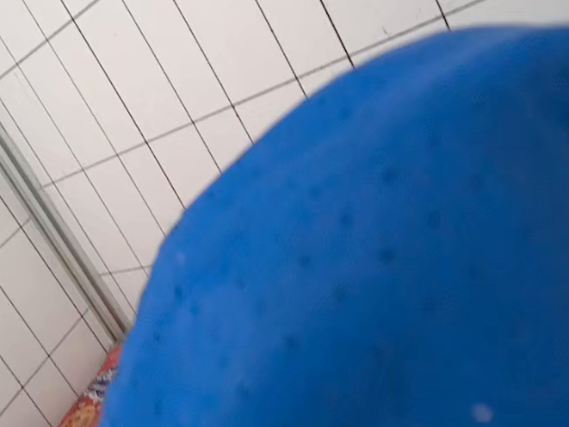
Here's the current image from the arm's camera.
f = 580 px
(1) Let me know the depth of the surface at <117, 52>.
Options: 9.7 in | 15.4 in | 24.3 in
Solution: 24.3 in
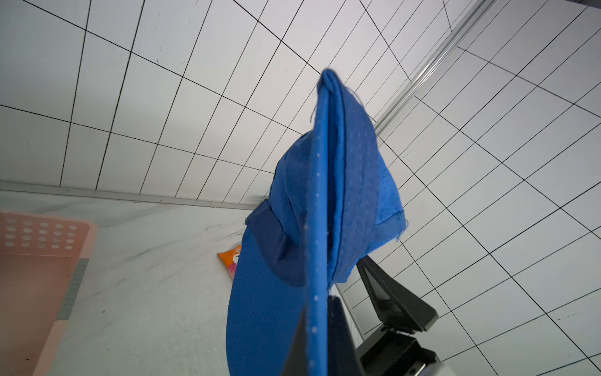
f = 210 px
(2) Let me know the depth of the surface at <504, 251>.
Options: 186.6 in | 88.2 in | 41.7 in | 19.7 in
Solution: 19.7 in
